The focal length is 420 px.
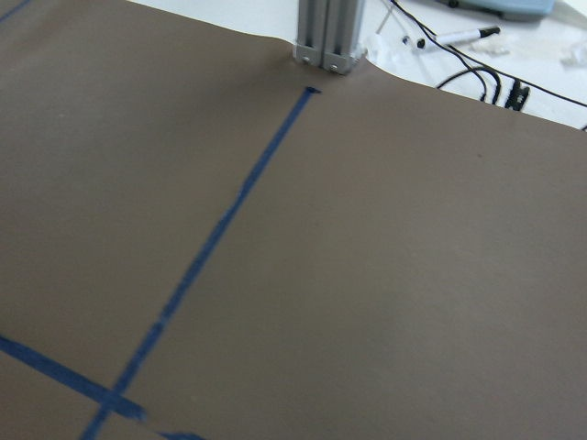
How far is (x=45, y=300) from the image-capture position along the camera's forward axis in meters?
0.324

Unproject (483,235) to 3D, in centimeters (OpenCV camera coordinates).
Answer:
(16.1, 1.4, 36.1)

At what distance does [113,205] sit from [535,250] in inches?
14.27

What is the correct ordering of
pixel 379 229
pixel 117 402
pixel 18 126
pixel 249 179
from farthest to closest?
1. pixel 18 126
2. pixel 249 179
3. pixel 379 229
4. pixel 117 402

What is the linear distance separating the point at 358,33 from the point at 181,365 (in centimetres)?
35.5

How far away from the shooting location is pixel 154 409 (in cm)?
28.3

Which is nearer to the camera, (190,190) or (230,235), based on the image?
(230,235)

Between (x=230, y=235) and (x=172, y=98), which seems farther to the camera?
(x=172, y=98)

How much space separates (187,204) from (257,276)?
94mm

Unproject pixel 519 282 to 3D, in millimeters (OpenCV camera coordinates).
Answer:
(179, 51, 338)

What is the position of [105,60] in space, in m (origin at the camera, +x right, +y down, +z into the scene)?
(-0.214, -0.178, 0.477)

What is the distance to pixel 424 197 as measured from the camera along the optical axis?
381mm

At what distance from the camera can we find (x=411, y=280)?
337 mm

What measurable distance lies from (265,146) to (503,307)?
250 mm

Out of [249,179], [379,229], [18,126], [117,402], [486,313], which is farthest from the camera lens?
[18,126]

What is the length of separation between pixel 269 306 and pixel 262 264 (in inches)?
1.43

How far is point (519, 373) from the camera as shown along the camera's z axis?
0.300m

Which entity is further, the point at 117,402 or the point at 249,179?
the point at 249,179

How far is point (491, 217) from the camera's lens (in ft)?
1.217

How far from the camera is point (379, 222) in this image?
36.7cm

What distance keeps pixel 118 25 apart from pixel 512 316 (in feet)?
1.724

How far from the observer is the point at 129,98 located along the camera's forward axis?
0.445m

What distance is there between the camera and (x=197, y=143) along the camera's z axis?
1.353 ft
